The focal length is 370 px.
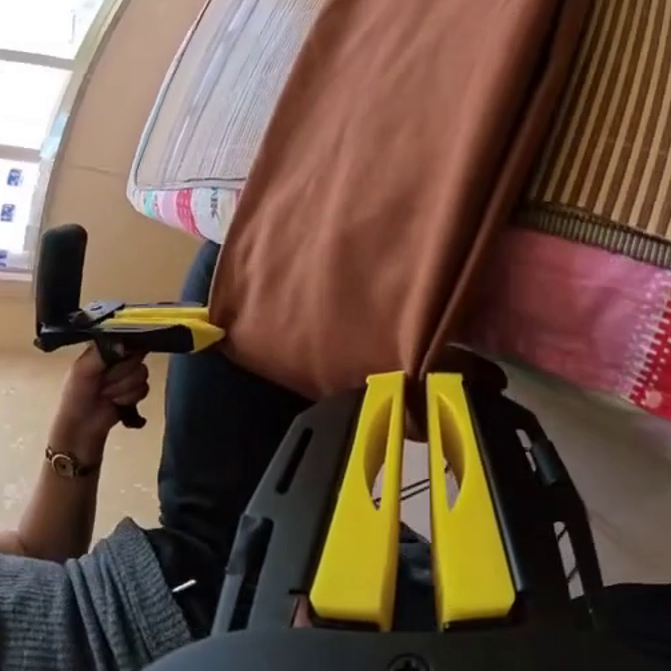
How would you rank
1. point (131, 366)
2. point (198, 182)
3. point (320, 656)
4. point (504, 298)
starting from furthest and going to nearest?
point (198, 182)
point (131, 366)
point (504, 298)
point (320, 656)

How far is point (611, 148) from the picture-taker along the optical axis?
124 millimetres

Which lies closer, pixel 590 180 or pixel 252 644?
pixel 252 644

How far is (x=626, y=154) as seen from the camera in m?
0.119

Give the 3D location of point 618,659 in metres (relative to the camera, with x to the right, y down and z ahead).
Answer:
(0.039, 0.047, 0.030)

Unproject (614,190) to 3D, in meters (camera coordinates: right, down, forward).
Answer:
(0.112, -0.066, 0.122)

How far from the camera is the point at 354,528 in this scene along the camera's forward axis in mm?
68

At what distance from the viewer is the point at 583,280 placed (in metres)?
0.133

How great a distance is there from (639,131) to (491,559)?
0.579 ft

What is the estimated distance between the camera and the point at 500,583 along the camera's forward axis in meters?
0.052

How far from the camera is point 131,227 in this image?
1444mm

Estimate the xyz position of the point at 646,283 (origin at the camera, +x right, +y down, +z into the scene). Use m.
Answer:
(0.118, -0.025, 0.112)

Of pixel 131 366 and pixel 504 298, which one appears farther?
pixel 131 366

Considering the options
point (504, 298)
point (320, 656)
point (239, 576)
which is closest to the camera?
point (320, 656)

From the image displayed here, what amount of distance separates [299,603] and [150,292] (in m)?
1.744

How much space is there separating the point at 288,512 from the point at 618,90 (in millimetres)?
211

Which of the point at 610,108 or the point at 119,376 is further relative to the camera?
the point at 119,376

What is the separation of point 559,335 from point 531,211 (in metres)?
0.058

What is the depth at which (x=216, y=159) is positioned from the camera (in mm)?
473

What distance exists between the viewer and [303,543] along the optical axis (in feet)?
0.220

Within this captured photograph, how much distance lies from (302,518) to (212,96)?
0.697m

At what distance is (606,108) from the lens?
126 millimetres
